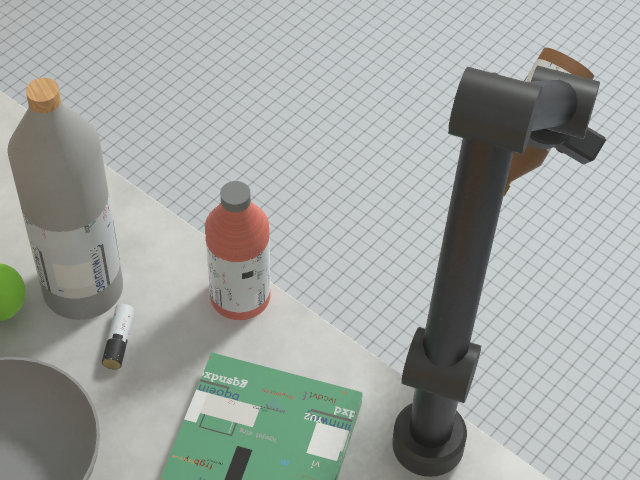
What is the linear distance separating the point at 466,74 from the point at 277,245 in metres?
1.586

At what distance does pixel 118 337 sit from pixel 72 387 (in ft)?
0.320

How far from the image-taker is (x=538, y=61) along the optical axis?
4.987 feet

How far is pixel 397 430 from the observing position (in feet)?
4.476

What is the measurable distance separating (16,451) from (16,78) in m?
1.640

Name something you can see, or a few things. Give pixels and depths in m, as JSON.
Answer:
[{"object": "battery", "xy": [118, 336], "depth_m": 1.441}]

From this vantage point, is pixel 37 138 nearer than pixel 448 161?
Yes

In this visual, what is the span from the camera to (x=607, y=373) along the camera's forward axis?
2.472m

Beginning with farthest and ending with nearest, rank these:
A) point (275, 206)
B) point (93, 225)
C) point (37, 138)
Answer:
point (275, 206) > point (93, 225) > point (37, 138)

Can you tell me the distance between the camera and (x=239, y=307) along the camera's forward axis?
146.2cm

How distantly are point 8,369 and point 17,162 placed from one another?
219 mm

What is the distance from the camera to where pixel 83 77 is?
9.482ft

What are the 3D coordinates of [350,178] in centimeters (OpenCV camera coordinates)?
(6.1, -12.2, 273.6)

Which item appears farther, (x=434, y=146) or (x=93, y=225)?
(x=434, y=146)

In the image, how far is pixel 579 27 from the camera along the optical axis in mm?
3008

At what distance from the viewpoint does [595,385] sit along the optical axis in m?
2.456

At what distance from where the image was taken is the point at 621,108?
2864 mm

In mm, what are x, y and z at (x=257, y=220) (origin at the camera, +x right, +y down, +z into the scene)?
(-63, -20, 1385)
